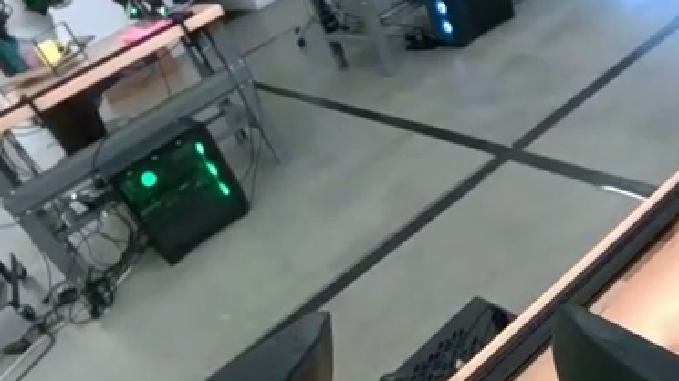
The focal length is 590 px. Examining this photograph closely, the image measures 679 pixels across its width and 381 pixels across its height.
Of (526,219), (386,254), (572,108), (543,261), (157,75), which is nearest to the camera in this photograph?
(543,261)

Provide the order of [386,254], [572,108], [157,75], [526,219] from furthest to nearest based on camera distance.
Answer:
[157,75] → [572,108] → [386,254] → [526,219]

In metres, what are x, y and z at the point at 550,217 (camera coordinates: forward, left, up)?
(1.922, -0.704, -0.092)

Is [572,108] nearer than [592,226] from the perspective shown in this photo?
No

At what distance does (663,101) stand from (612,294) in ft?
6.76

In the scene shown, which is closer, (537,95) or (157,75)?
(537,95)

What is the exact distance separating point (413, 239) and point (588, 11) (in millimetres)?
1971

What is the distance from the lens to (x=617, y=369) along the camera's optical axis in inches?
3.03

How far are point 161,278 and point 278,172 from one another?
2.612 feet

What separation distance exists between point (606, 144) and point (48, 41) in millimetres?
2447

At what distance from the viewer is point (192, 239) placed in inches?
108.11

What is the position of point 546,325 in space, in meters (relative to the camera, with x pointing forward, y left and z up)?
(0.487, -0.177, -0.116)

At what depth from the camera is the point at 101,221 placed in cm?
292.7

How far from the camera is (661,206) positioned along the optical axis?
0.55 metres

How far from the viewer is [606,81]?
2541 mm

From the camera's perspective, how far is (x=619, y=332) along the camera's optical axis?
0.09 metres

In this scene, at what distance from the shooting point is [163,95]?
3038 millimetres

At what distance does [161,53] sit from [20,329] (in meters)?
1.42

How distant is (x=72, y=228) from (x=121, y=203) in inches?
11.93

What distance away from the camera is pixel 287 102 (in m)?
3.85

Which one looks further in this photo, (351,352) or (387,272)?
(387,272)

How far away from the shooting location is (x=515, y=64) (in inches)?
118.83

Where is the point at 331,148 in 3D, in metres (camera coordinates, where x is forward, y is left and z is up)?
(3.053, 0.035, 0.209)
